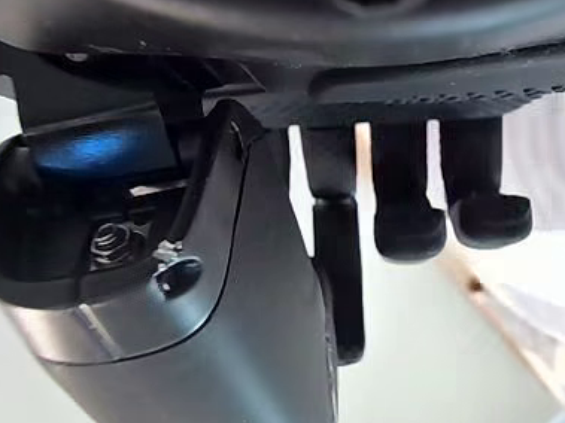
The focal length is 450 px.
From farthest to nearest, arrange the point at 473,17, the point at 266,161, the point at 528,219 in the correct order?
the point at 528,219
the point at 266,161
the point at 473,17

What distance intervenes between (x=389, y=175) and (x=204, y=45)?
0.10m

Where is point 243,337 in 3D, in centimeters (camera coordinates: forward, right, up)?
(6.7, -0.6, -1.8)

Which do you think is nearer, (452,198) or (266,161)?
(266,161)

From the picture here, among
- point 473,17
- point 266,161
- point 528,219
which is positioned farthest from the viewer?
point 528,219

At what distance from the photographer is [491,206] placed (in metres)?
0.13

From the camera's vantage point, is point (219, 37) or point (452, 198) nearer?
point (219, 37)

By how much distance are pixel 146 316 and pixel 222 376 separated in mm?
18

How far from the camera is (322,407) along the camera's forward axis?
9.6 centimetres

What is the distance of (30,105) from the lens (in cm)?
6.4

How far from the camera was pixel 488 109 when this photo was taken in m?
0.10

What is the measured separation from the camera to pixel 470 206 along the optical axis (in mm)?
133

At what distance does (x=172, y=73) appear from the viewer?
6.5cm

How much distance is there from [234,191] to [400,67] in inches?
1.18

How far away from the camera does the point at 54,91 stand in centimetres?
6.3

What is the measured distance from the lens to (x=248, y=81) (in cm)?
7.2

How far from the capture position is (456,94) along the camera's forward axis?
0.07 m

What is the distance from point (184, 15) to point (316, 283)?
0.195 ft

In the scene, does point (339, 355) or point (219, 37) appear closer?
point (219, 37)

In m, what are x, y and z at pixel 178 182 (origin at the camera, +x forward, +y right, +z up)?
(0.066, -0.015, 0.004)

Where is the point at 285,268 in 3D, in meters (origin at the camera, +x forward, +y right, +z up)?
(0.079, 0.001, -0.010)

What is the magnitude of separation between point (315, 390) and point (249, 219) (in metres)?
0.04

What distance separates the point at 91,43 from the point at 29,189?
23 millimetres
